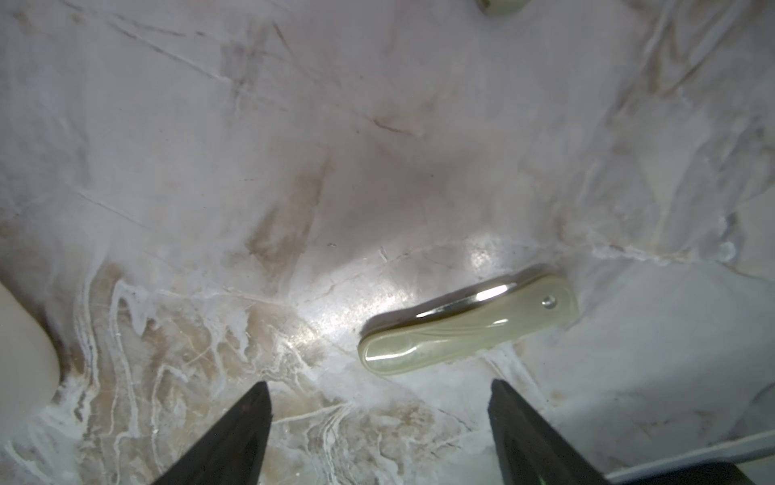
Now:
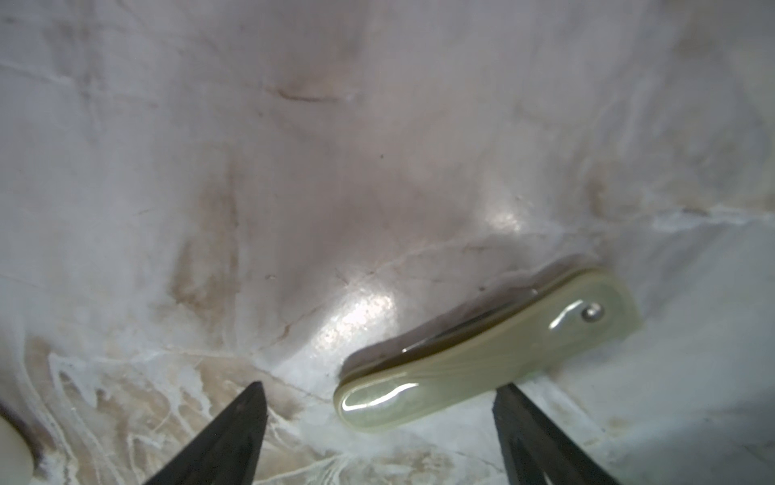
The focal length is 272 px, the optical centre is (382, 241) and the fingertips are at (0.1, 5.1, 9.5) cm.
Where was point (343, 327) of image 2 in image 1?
[376, 292]
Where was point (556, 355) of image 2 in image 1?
[522, 330]
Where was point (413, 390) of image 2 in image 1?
[422, 344]
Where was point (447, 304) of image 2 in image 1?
[454, 285]
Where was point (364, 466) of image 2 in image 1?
[363, 415]
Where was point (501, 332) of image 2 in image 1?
[491, 308]
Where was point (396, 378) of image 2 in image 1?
[412, 333]
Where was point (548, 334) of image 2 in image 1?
[520, 314]
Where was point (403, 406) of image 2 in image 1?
[412, 356]
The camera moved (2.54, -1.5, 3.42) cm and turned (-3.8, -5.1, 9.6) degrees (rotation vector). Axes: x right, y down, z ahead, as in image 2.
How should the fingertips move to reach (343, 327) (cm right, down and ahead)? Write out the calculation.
In image 1: (376, 292)
Lens distortion: small
With the camera's turn undone = (376, 292) rotated by (3.8, 5.1, -9.6) degrees = (407, 272)
Disparity in x = 407 - 343 = 64 px
Pixels from centre = 407 - 382 = 25 px
Depth = (focal length × move right - pixels from centre × move ahead) / disparity = (272 × 2.54 - 25 × 3.42) / 64 = (690.88 - 85.5) / 64 = 605.38 / 64 = 9.5 cm
Right of the camera ≈ -1.3 cm
Down from the camera ≈ 2.8 cm
Offset = (right, down, depth) - fingertips = (-1.3, 2.8, 9.5) - (0.1, 5.1, 9.5) = (-1.4, -2.3, 0.0) cm
Between the fingers? no
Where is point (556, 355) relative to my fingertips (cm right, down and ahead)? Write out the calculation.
In image 1: (522, 330)
Lens distortion: small
With the camera's turn undone = (522, 330) rotated by (3.8, 5.1, -9.6) degrees = (564, 287)
Disparity in y = 287 - 355 = -68 px
Pixels from centre = 287 - 241 = 46 px
Depth = (focal length × move down - pixels from centre × move ahead) / disparity = (272 × (-1.5) - 46 × 3.42) / (-68) = (-408 - 157.32) / (-68) = -565.32 / (-68) = 8.3 cm
Right of the camera ≈ 5.3 cm
Down from the camera ≈ 3.2 cm
Offset = (right, down, depth) - fingertips = (5.3, 3.2, 8.3) - (0.1, 5.1, 9.5) = (5.2, -1.9, -1.2) cm
Between the fingers? no
